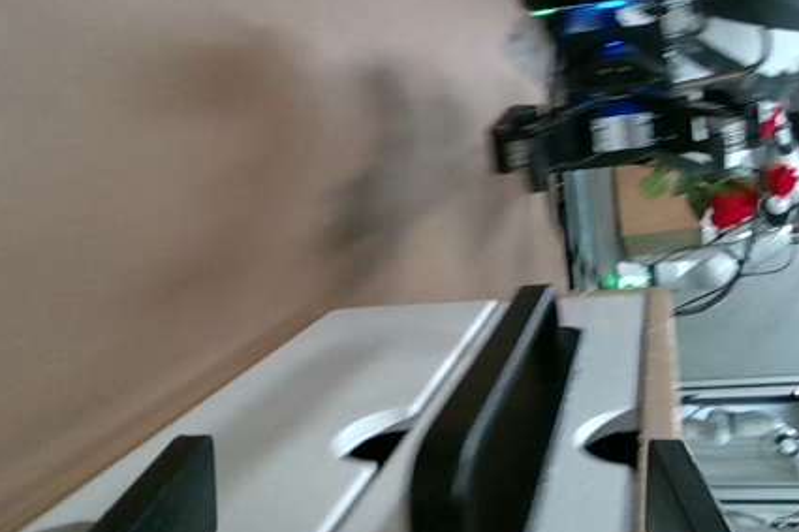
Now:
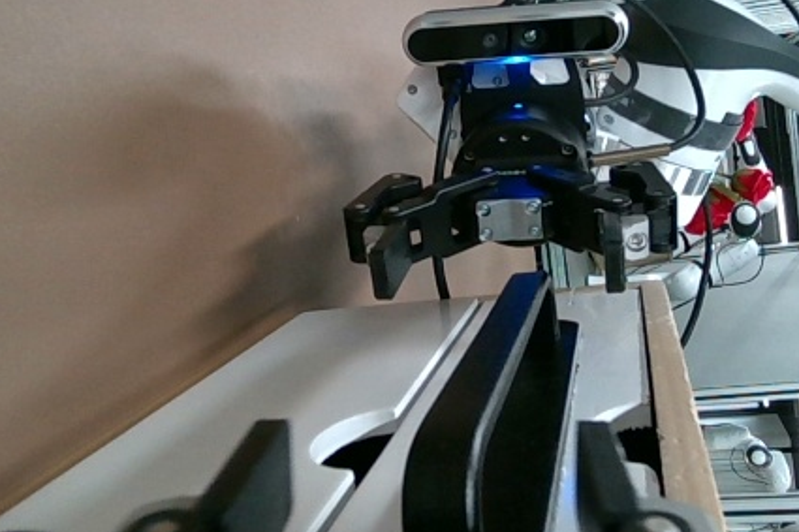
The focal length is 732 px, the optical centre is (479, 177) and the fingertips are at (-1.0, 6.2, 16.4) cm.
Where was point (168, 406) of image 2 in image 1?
[194, 411]
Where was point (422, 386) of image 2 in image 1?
[438, 385]
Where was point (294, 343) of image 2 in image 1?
[321, 341]
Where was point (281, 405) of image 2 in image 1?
[305, 403]
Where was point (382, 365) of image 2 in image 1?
[404, 363]
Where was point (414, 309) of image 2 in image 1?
[438, 308]
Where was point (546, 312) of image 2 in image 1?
[550, 319]
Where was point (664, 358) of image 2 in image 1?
[656, 366]
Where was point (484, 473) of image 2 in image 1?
[476, 474]
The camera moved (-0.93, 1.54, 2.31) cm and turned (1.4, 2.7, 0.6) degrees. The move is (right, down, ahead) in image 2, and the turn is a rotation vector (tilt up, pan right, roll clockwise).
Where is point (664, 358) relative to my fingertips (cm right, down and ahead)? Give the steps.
Match in image 1: (656, 366)
Lens distortion: small
Without the rotation = (656, 366) rotated by (-1.4, -2.7, -0.6) degrees = (623, 381)
Shift in x = 623 - 664 = -41 px
Pixels from centre = 623 - 479 = 144 px
Depth = (focal length × move right - pixels from centre × move ahead) / shift = (732 × (-0.93) - 144 × 2.31) / (-41) = (-680.76 - 332.64) / (-41) = -1013.4 / (-41) = 24.7 cm
Right of the camera = (x - centre x) × depth / focal length = (664 - 479) × 24.7 / 732 = 6.2 cm
Down from the camera = (y - centre y) × depth / focal length = (358 - 177) × 24.7 / 732 = 6.1 cm
Offset = (right, down, depth) - fingertips = (6.2, 6.1, 24.7) - (-1.0, 6.2, 16.4) = (7.2, -0.1, 8.3) cm
Between the fingers? no
